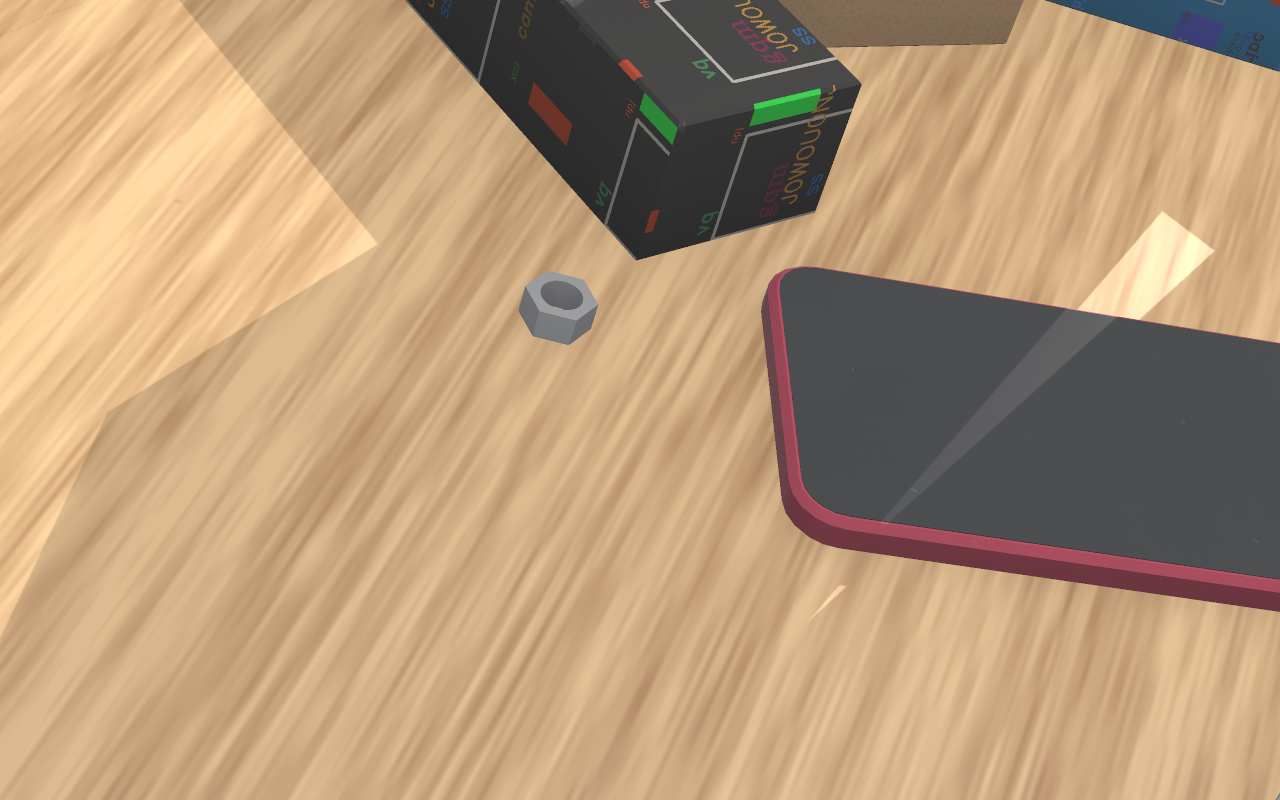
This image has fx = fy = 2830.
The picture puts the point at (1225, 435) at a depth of fifty-seven centimetres.
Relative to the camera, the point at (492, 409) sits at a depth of fifty-four centimetres.
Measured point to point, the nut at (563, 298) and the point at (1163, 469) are twelve centimetres apart.
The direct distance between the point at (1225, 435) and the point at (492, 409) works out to fifteen centimetres.
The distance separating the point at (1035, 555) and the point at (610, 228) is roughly eleven centimetres.
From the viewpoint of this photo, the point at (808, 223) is sixty centimetres away.
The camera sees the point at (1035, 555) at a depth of fifty-three centimetres.
